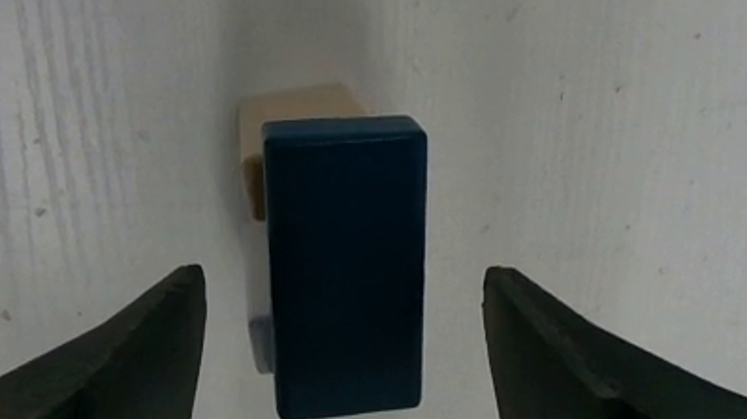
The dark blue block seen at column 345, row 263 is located 0.01 meters from the end effector's fingertips.
